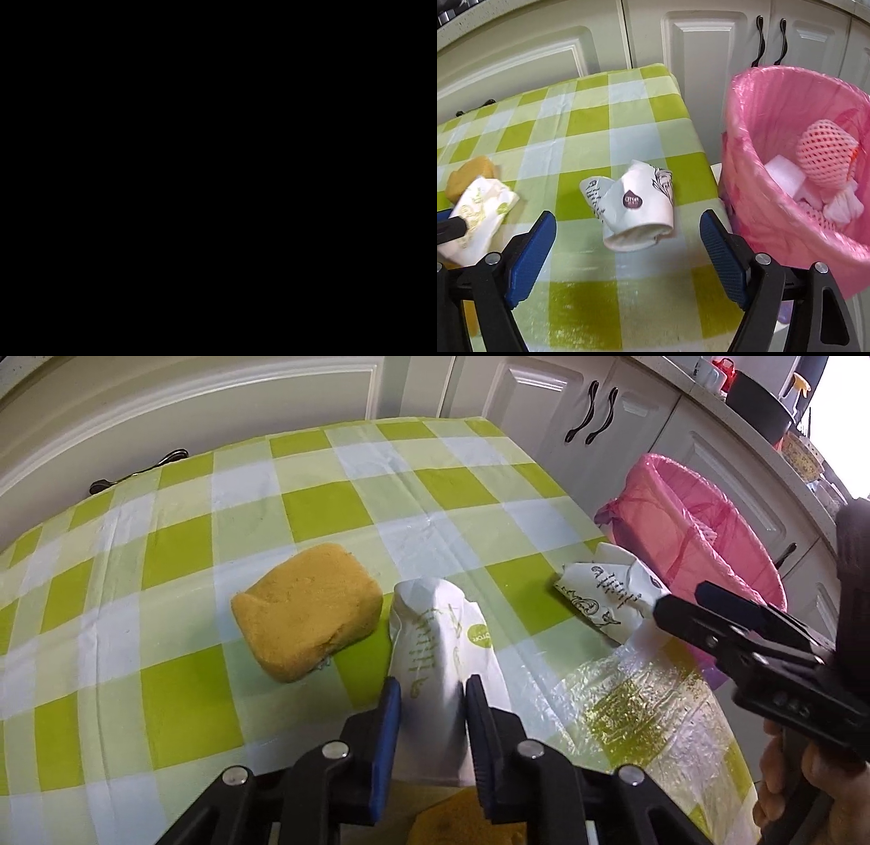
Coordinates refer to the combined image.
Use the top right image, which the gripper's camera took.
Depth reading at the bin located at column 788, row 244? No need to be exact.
114mm
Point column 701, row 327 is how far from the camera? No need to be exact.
130mm
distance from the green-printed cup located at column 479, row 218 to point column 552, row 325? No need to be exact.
112mm
